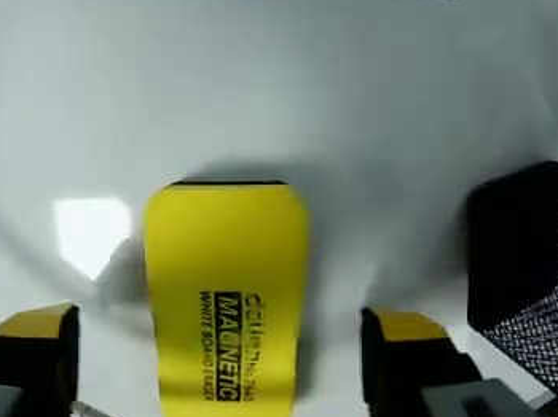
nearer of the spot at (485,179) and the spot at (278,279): the spot at (278,279)
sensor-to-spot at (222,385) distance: 0.106 m
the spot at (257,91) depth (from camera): 0.118 m
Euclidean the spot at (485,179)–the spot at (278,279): 0.106 m
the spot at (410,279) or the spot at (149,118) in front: the spot at (149,118)
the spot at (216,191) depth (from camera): 0.098 m
